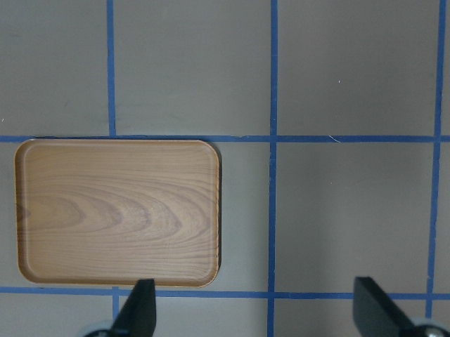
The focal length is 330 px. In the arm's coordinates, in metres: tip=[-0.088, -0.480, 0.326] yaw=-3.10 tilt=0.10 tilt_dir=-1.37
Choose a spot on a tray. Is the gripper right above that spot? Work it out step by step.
Tray: pixel (114, 212)
Where the gripper would land: (240, 204)
Error right in the image: about -0.194 m
Error up in the image: about -0.008 m
Image right, in the arm's axes = (cos(yaw), sin(yaw)) = (cos(-3.10), sin(-3.10)) = (-0.999, -0.042)
Image up, in the arm's axes = (-sin(yaw), cos(yaw)) = (0.042, -0.999)
Move = error right * image right + error up * image up = -0.194 * (-0.999, -0.042) + (-0.008) * (0.042, -0.999) = (0.193, 0.016) m
Target = tip + move = (-0.088, -0.480) + (0.193, 0.016) = (0.105, -0.464) m
Length of the move = sqrt(0.193^2 + 0.016^2) = 0.194 m
Lined up (within 0.02 m)? 0.194 >= 0.02, so no
